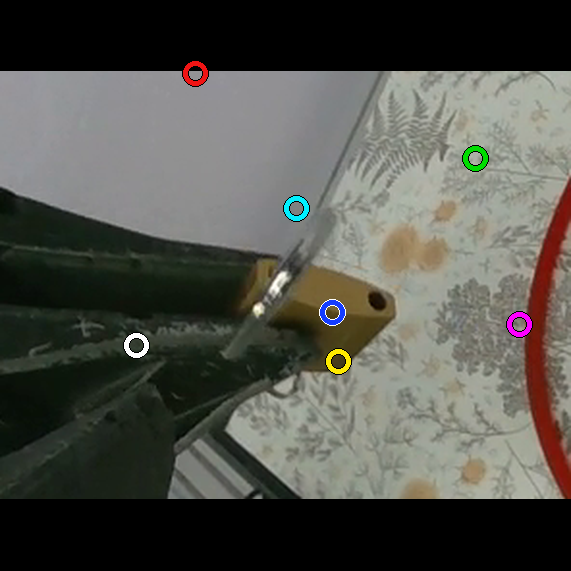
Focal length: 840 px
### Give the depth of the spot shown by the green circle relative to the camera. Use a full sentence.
The spot shown by the green circle lies at roughly 678 mm from the camera.

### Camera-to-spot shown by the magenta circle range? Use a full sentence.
In camera coordinates, the spot shown by the magenta circle has a depth of 589 mm.

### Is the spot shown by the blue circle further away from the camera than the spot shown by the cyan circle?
no

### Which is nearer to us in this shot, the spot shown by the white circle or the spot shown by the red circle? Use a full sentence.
Between the spot shown by the white circle and the spot shown by the red circle, the one closer to the camera is the spot shown by the white circle.

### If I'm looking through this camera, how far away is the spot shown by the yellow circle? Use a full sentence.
The camera is separated from the spot shown by the yellow circle by 211 mm.

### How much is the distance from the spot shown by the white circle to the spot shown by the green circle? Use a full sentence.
The segment joining the spot shown by the white circle and the spot shown by the green circle has a length of 529 mm.

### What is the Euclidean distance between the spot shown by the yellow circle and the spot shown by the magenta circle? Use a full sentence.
The Euclidean distance from the spot shown by the yellow circle to the spot shown by the magenta circle measures 409 mm.

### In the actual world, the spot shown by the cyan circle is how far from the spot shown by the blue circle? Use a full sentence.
The real-world distance between the spot shown by the cyan circle and the spot shown by the blue circle is approximately 709 mm.

